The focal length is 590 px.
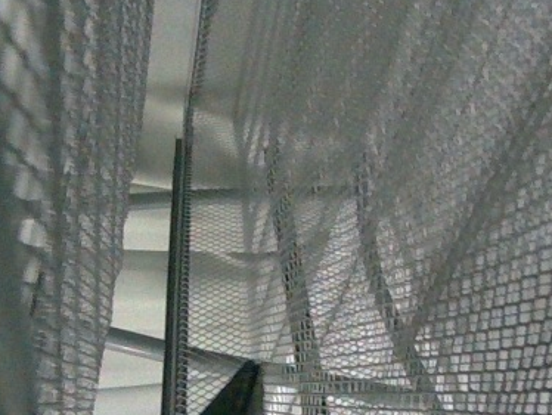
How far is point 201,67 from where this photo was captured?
35.7cm

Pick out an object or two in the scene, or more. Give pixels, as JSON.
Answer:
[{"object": "rack", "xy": [458, 96]}]

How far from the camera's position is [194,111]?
37.1cm

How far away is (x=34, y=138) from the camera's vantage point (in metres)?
0.068

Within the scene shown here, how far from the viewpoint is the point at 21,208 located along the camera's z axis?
0.062 m

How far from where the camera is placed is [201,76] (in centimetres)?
36.0

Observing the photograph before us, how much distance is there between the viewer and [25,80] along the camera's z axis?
0.065 m

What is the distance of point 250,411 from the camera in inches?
3.39
